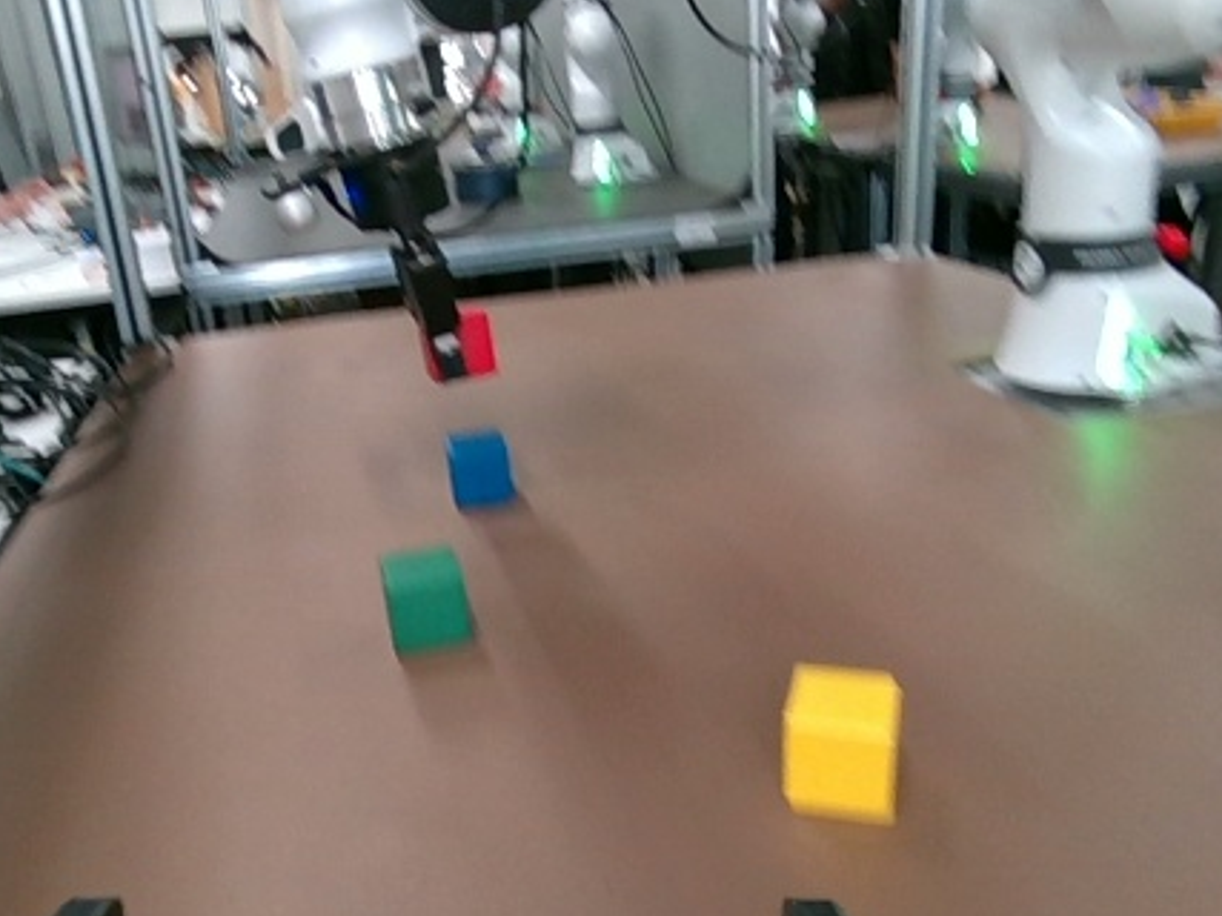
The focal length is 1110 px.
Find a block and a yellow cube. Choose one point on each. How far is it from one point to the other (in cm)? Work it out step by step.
Block: pixel (424, 585), depth: about 70.2 cm
Yellow cube: pixel (839, 708), depth: about 53.0 cm
Difference in the image plane: about 21.9 cm
Depth difference = 70.2 - 53.0 = 17.2 cm
Straight-line distance = sqrt(difference in the image plane^2 + depth difference^2) = sqrt(21.9^2 + 17.2^2) = 27.8 cm
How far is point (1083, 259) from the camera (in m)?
0.99
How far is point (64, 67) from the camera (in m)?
1.37
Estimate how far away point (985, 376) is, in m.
1.13
